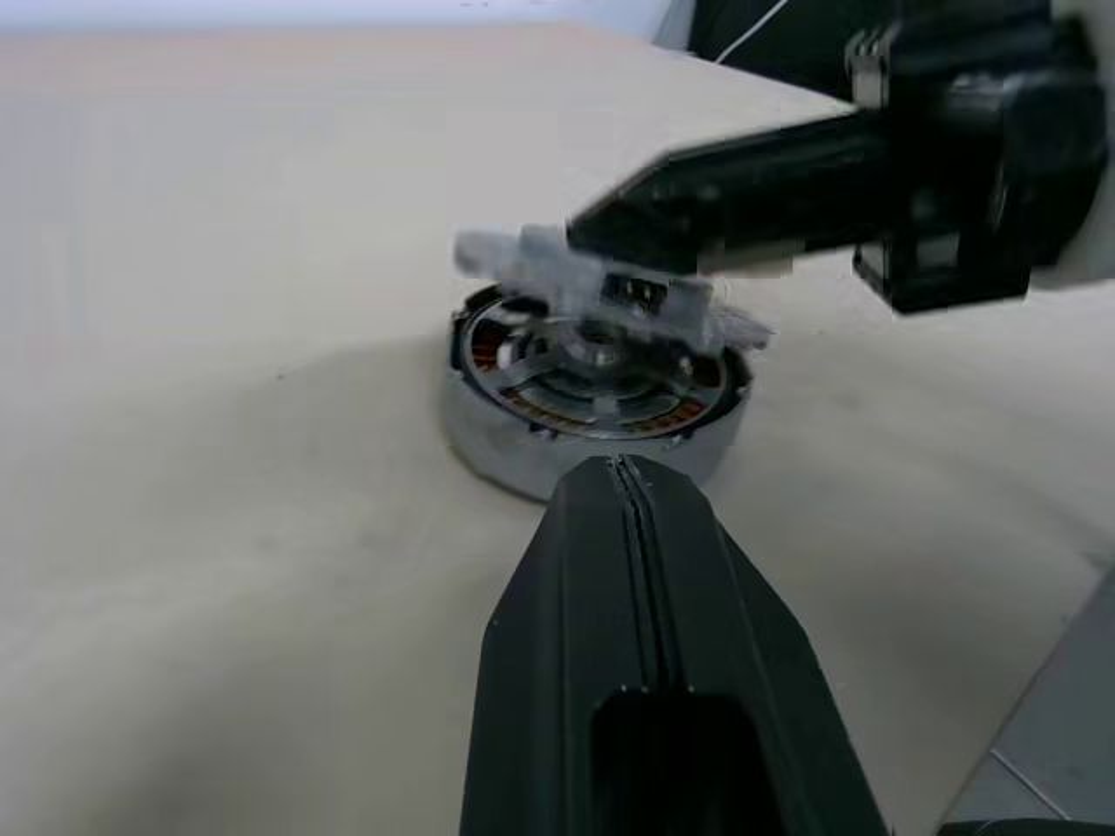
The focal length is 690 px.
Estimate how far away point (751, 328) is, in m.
0.198
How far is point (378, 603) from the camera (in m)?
0.152
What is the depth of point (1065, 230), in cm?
12.9
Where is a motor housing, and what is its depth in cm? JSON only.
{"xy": [523, 444], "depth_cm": 17.4}
